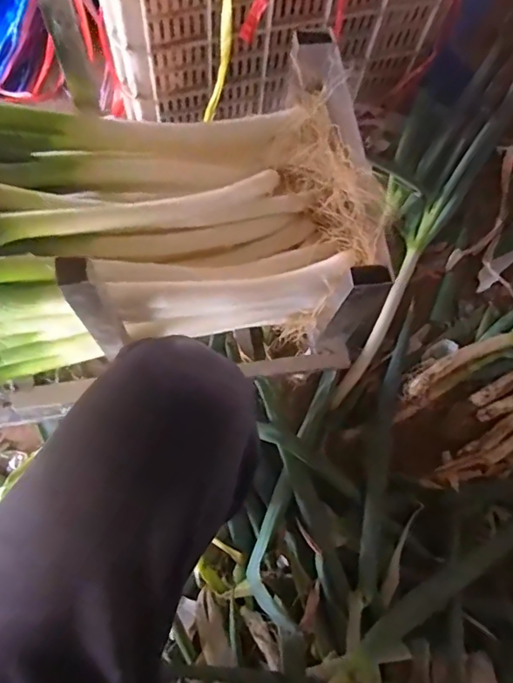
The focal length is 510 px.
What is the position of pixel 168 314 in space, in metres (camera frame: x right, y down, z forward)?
(-0.087, -0.026, 0.505)

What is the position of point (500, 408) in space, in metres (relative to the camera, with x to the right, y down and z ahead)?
(0.371, 0.104, 0.794)

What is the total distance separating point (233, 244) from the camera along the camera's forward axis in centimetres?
58.2

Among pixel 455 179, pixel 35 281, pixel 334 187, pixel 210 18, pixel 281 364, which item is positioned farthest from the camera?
pixel 455 179

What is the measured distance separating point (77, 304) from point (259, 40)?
1.903 feet

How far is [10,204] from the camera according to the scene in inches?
18.25

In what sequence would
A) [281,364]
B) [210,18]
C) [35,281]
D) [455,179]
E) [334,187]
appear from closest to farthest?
[35,281] → [334,187] → [281,364] → [210,18] → [455,179]

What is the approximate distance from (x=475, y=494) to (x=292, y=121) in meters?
0.589

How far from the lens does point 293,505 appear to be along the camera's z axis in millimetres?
632

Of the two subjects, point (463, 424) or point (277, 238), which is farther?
point (463, 424)

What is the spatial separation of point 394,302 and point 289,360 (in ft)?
0.979

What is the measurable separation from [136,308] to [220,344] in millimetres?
322

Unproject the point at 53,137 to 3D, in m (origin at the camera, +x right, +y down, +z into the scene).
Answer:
(-0.218, -0.217, 0.557)

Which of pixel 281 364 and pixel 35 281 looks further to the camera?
pixel 281 364

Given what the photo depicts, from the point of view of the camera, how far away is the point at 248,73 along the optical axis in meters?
0.829

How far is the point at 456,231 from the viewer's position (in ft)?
2.912

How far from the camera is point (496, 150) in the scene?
3.108 feet

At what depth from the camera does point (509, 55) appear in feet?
3.361

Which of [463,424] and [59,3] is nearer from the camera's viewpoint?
[59,3]

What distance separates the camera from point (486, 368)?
32.47 inches

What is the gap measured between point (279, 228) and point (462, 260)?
42.8cm

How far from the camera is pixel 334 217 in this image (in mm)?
561

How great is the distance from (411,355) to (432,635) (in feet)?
1.284
